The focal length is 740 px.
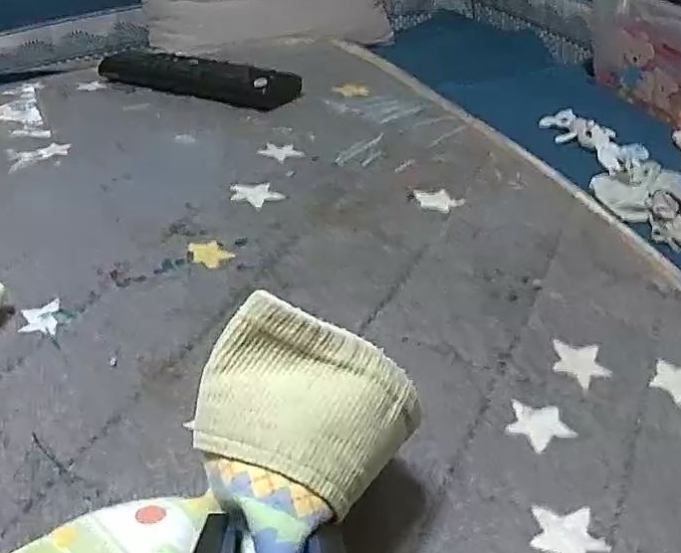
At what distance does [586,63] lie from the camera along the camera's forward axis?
1.522 metres

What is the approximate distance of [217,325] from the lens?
0.889ft

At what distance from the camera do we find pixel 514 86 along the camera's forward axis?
1.442 metres

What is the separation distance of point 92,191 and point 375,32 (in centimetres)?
151.5

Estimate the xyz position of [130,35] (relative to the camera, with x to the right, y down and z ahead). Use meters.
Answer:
(-0.509, -0.614, 1.734)

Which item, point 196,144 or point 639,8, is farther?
point 639,8

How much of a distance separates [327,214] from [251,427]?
0.673 ft

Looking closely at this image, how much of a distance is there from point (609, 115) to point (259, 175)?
43.24 inches

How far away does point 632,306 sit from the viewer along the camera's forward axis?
287 mm

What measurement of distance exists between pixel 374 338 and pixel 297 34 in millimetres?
1530

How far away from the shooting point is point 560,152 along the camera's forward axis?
1.178 metres

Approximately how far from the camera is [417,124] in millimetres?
448

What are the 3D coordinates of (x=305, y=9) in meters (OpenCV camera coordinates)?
(-0.074, -0.640, 1.689)

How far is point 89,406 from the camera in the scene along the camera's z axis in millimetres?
232

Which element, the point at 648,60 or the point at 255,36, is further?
the point at 255,36

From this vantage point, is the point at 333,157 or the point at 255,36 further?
the point at 255,36

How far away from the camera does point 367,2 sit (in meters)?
1.764

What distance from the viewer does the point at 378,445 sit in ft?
0.508

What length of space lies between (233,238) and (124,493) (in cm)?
14.9

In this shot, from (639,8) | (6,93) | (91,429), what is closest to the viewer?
(91,429)

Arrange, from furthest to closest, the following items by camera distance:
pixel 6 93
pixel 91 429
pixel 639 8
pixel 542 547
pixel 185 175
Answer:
pixel 639 8 > pixel 6 93 > pixel 185 175 > pixel 91 429 > pixel 542 547

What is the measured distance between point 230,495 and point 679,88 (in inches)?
52.68

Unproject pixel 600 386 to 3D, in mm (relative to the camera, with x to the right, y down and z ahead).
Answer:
(91, 36, 245)
